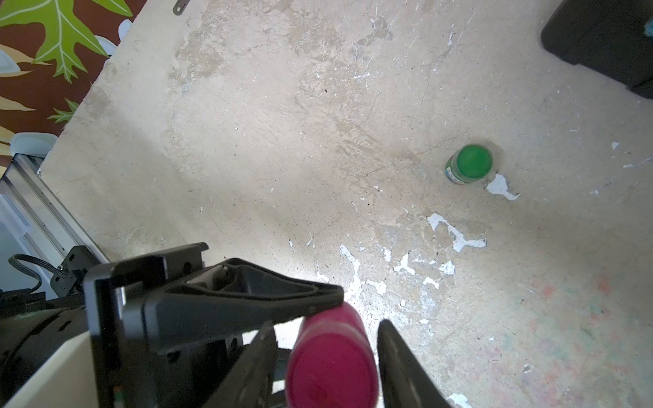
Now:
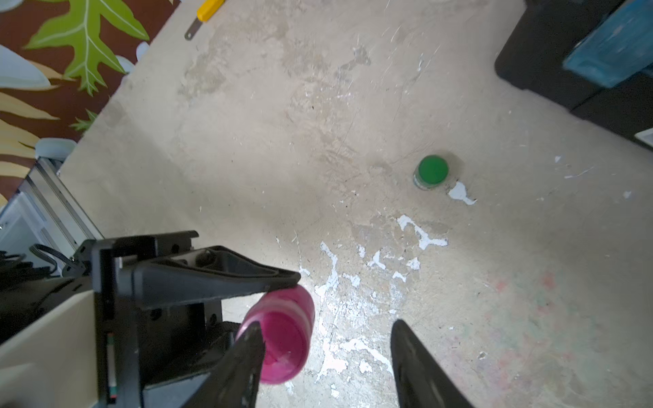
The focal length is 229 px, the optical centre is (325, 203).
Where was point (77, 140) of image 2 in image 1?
[57, 133]
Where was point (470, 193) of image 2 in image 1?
[512, 187]
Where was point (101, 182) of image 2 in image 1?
[88, 181]
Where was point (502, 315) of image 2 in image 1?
[550, 324]
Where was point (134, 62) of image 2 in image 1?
[116, 43]
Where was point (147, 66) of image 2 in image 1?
[131, 47]
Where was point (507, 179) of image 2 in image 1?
[556, 169]
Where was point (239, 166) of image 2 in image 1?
[243, 161]
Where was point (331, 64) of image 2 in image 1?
[346, 39]
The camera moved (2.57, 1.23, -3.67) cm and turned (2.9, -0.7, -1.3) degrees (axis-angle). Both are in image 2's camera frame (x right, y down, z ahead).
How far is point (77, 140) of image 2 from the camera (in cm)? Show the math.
In image 1: (57, 133)
Lens distortion: small
Without the rotation = (57, 133) rotated by (-2.9, 0.7, 1.3) degrees = (69, 141)
Parallax in x = 69 - 77 = -8 px, too small to triangulate
Depth ≈ 46.1 cm
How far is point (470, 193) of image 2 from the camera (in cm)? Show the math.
In image 1: (512, 187)
Lens distortion: small
Without the rotation = (512, 187) rotated by (-2.9, 0.7, 1.3) degrees = (517, 203)
Parallax in x = 517 - 470 = 47 px
Pixels from centre = 517 - 325 = 192 px
Depth = (focal length · move right - pixels from centre · move ahead) / parallax = (229 · 2.57 - 192 · (-3.67)) / 47 = (588.53 - (-704.64)) / 47 = 1293.17 / 47 = 27.5 cm
